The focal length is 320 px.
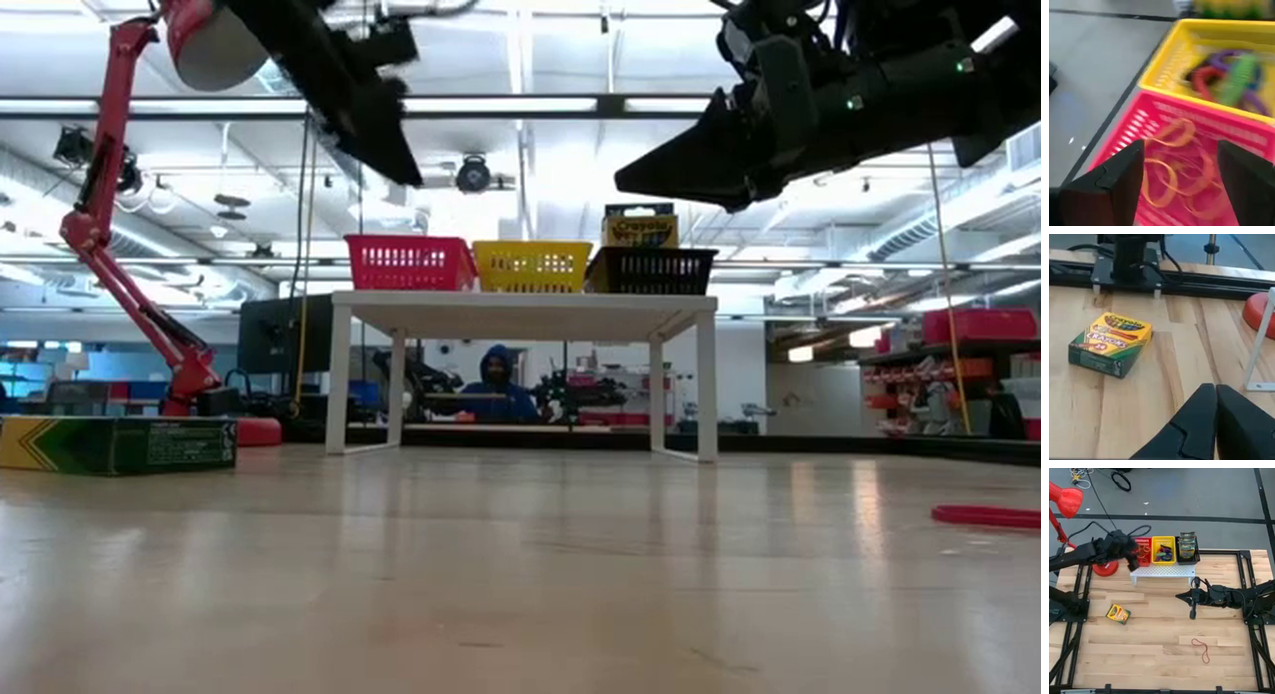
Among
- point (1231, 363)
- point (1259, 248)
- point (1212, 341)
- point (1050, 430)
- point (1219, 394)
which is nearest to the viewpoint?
point (1219, 394)

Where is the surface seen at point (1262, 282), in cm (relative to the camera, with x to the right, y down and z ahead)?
(21.8, -13.9, 66.5)

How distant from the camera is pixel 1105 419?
337mm

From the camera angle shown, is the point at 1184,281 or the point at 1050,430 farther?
the point at 1184,281

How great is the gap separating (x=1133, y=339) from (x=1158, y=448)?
0.355m

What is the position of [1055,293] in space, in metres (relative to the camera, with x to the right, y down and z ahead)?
(-0.179, -0.091, 0.552)

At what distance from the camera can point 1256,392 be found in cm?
39.7

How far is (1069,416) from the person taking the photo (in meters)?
0.336

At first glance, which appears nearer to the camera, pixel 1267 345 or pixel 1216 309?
pixel 1267 345

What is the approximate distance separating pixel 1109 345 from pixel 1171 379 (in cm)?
8.8

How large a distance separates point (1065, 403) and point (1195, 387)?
0.498ft

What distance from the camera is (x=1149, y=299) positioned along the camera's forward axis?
1.885 feet

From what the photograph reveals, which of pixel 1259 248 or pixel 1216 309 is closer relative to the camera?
pixel 1216 309

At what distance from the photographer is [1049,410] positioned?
1.115 ft

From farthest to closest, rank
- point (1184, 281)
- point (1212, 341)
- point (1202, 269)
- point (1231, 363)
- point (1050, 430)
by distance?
1. point (1202, 269)
2. point (1184, 281)
3. point (1212, 341)
4. point (1231, 363)
5. point (1050, 430)

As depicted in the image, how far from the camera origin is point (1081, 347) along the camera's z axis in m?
0.389

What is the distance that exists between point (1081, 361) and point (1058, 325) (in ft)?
0.338

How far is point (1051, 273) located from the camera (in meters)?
0.569

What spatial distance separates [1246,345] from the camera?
48.5 cm

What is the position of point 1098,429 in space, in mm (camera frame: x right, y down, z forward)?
(-63, 82, 325)

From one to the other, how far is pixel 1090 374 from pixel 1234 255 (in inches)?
117.24

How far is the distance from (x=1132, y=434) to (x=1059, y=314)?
0.839 feet

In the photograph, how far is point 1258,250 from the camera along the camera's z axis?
332.4 centimetres
